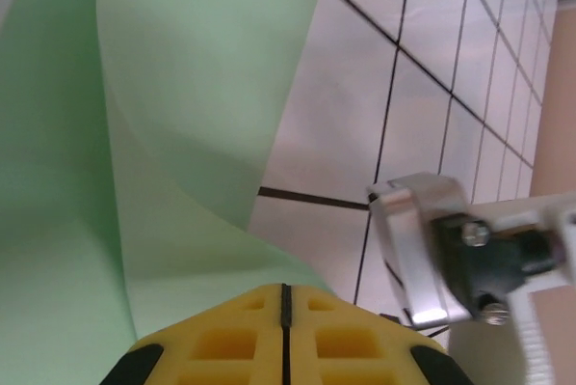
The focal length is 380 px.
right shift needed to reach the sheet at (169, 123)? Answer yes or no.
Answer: No.
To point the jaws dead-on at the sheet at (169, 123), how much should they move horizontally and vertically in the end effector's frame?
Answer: 0.038 m to the left and 0.029 m up.
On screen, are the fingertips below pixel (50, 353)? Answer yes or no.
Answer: No.
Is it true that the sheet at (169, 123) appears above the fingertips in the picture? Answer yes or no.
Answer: Yes.
